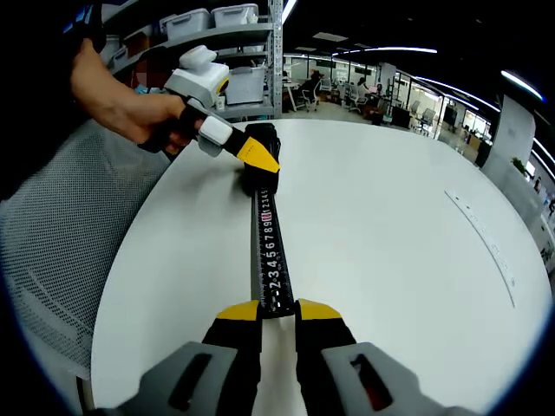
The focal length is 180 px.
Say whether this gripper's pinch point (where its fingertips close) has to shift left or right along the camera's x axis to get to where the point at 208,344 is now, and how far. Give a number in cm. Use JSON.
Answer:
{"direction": "left", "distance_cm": 3.5}

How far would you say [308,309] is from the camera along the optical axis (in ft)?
0.297

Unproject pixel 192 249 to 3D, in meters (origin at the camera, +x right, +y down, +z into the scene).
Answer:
(-0.097, 0.038, 0.180)

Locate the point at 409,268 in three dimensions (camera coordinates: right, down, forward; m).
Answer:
(0.140, 0.059, 0.158)

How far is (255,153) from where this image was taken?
0.195 m

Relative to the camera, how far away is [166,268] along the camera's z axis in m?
0.159

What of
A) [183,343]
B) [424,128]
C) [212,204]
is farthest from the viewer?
[424,128]

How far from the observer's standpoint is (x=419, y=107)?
361.1cm

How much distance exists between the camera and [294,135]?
1.428 feet

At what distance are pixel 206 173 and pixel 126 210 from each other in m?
0.165

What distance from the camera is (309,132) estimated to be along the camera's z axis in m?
0.460

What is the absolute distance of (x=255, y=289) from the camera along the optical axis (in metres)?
0.149

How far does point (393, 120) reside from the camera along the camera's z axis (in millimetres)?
3609

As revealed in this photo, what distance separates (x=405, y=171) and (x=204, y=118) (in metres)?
0.383

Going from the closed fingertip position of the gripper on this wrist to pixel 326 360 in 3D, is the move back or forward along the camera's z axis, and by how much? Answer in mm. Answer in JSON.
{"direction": "back", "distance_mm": 76}

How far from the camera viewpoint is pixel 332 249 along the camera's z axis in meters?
0.182

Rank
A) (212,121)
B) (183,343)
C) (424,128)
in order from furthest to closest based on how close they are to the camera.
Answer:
1. (424,128)
2. (212,121)
3. (183,343)

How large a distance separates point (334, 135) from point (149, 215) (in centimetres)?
45.9

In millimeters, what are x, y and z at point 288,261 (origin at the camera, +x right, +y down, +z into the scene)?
(7, 45, 172)

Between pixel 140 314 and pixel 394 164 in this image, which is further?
pixel 394 164

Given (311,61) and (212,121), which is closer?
(212,121)

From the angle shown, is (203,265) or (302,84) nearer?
(203,265)

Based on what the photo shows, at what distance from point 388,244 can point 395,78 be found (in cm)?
621.3

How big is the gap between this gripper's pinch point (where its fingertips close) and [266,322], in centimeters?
2.9

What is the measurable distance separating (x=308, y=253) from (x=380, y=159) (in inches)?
12.08

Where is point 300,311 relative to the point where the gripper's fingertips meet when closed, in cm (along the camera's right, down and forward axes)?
(0.7, -0.8, -3.5)

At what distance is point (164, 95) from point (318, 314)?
25.8 centimetres
